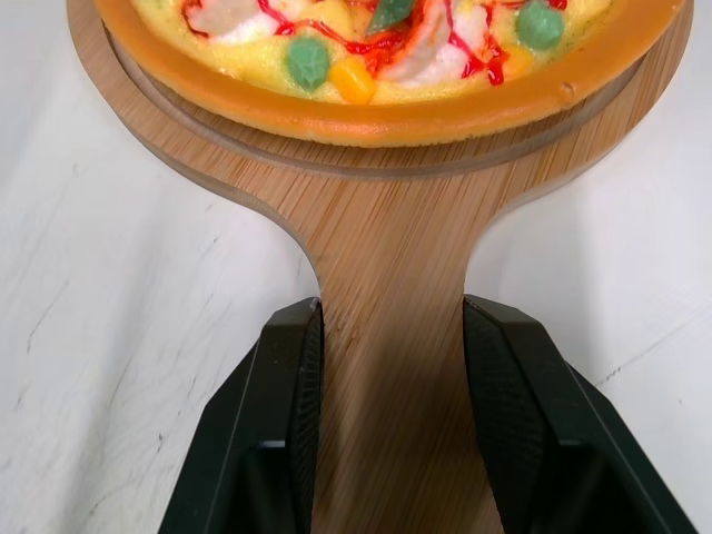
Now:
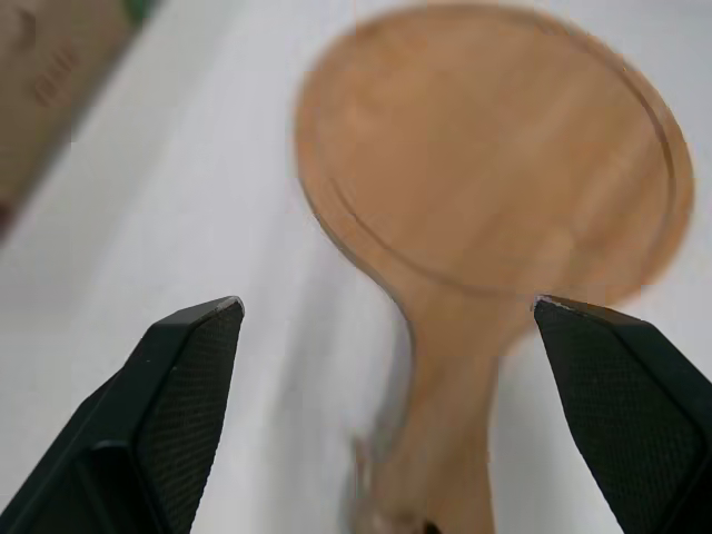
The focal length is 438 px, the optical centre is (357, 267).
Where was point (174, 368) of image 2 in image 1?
on the gripper
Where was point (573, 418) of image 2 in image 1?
on the gripper
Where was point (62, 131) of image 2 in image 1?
out of view
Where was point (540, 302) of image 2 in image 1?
on the gripper
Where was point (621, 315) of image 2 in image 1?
on the gripper
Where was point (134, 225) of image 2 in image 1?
[101, 160]
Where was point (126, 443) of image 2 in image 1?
on the gripper
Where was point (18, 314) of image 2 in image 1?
out of view
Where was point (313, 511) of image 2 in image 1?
out of view
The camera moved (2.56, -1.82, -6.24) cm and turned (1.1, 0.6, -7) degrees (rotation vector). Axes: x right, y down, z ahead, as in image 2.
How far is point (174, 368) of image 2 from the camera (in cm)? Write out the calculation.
Match in image 1: it moves with the camera, so can't triangulate
Depth by eye ≈ 6.6 cm
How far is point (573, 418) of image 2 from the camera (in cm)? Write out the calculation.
Match in image 1: it moves with the camera, so can't triangulate
Depth by eye ≈ 8.7 cm
